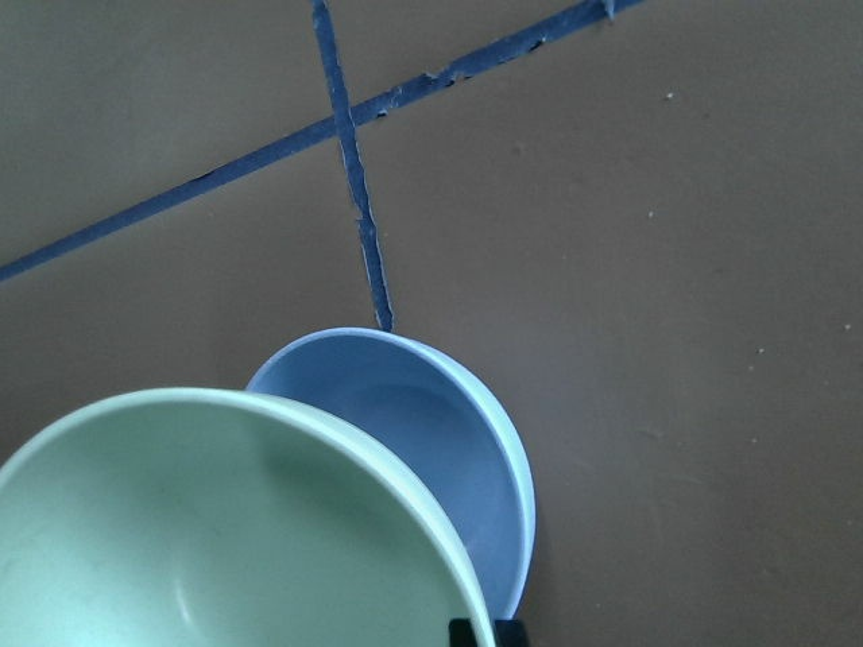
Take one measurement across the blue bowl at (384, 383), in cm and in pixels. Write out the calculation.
Physical span ~ 12.5 cm
Opposite edges: (309, 334), (532, 541)
Span in pixels = sqrt((532 - 309)**2 + (541 - 334)**2) = 304 px
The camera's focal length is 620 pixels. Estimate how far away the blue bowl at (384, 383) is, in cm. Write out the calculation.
Distance = focal length * physical span / span in pixels = 620 * 12.5 / 304 = 25.5 cm
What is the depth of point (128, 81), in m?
0.37
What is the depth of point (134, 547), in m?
0.19
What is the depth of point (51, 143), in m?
0.40
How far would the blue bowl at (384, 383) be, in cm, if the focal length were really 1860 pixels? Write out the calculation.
Distance = focal length * physical span / span in pixels = 1860 * 12.5 / 304 = 76.5 cm
